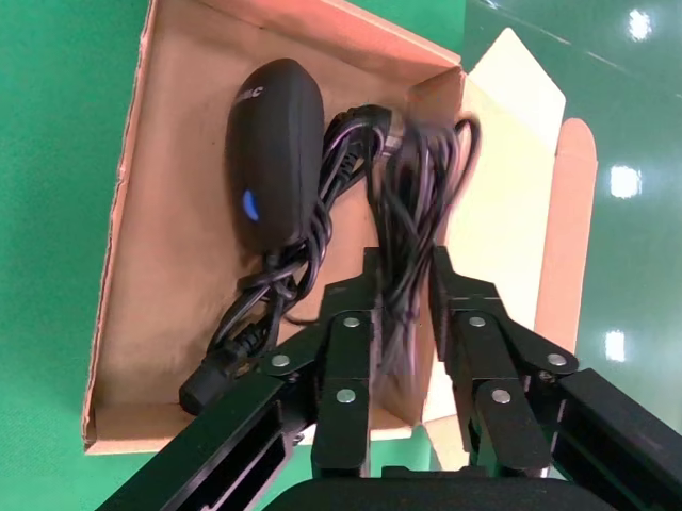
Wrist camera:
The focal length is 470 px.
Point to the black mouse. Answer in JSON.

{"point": [276, 149]}

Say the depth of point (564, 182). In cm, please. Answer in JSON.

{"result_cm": 41.5}

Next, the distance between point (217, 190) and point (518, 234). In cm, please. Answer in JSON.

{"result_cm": 24.5}

